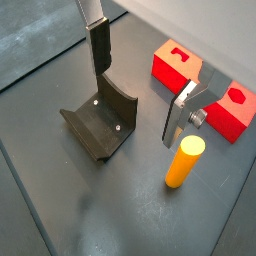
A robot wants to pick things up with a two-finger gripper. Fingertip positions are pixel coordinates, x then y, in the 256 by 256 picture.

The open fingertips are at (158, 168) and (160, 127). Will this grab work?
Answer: No

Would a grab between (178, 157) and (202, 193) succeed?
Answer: No

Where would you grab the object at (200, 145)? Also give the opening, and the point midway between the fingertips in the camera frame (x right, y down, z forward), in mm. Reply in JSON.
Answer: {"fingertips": [[163, 164], [208, 155]], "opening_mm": 72, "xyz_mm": [93, 36, 237]}

